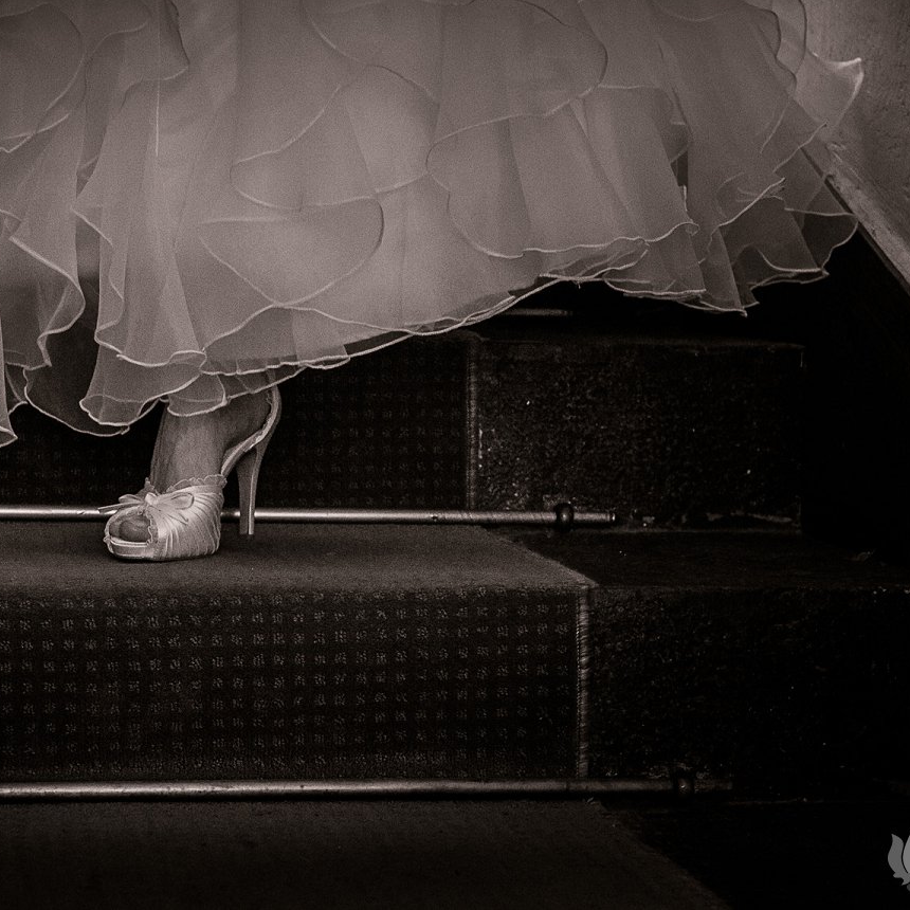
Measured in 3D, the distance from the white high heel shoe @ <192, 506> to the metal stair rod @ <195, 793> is 0.26 m.
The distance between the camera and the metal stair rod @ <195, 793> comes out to 1.65 m.
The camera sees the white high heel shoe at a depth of 1.80 m.
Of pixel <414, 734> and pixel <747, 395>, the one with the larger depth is pixel <747, 395>.
